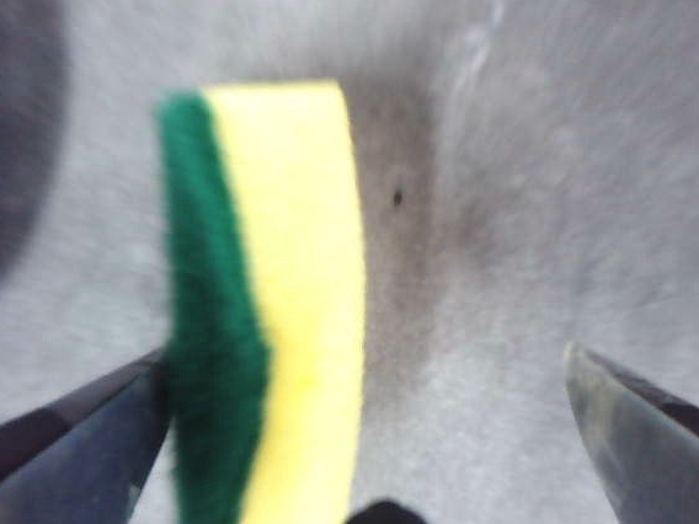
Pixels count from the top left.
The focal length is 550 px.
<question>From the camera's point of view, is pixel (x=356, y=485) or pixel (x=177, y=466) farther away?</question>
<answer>pixel (x=356, y=485)</answer>
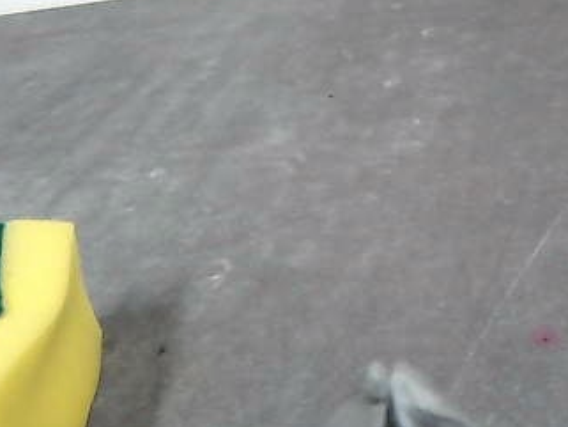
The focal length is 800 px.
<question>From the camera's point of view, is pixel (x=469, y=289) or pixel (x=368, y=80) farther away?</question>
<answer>pixel (x=368, y=80)</answer>
